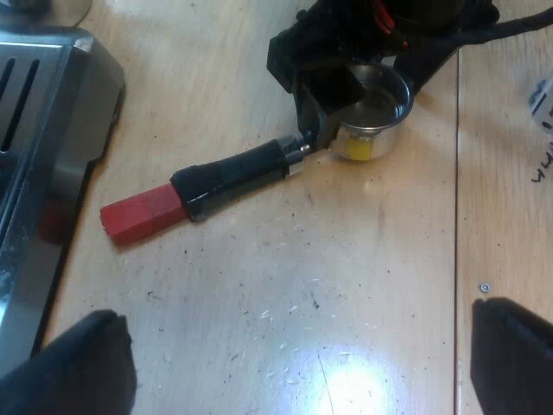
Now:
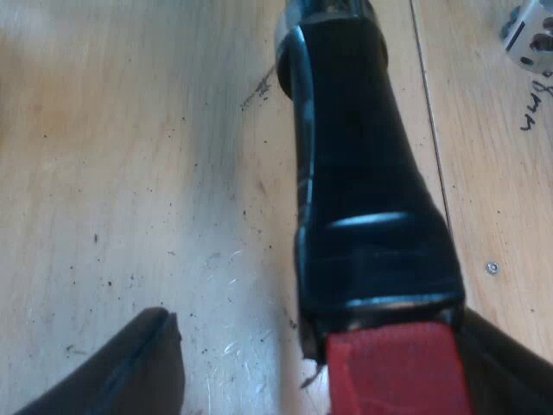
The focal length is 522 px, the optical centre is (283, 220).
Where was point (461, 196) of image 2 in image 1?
[470, 228]
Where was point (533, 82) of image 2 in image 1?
[550, 143]
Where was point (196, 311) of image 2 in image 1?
[245, 283]
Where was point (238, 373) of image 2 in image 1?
[269, 333]
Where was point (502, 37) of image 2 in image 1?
[530, 103]
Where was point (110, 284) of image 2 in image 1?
[185, 252]
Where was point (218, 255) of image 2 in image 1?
[268, 244]
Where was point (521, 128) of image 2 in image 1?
[532, 180]
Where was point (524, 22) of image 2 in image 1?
[545, 94]
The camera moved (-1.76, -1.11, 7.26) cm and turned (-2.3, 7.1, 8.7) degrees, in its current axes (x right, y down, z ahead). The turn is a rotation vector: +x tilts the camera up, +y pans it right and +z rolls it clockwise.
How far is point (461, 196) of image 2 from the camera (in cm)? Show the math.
Same point in image 1: (470, 228)
Lens distortion: small
Without the rotation = (470, 228) rotated by (2.3, -7.1, -8.7) degrees = (398, 185)
Disparity in x = 398 - 461 = -63 px
Pixels from centre = 398 - 283 = 115 px
Depth = (focal length · move right - pixels from centre · move ahead) / disparity = (522 · (-1.76) - 115 · 7.26) / (-63) = (-918.72 - 834.9) / (-63) = -1753.62 / (-63) = 27.8 cm
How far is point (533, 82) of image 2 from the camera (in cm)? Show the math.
Same point in image 1: (550, 143)
Lens distortion: small
Without the rotation = (550, 143) rotated by (2.3, -7.1, -8.7) degrees = (460, 93)
Disparity in x = 460 - 533 = -73 px
Pixels from centre = 460 - 283 = 177 px
Depth = (focal length · move right - pixels from centre · move ahead) / disparity = (522 · (-1.76) - 177 · 7.26) / (-73) = (-918.72 - 1285.02) / (-73) = -2203.74 / (-73) = 30.2 cm
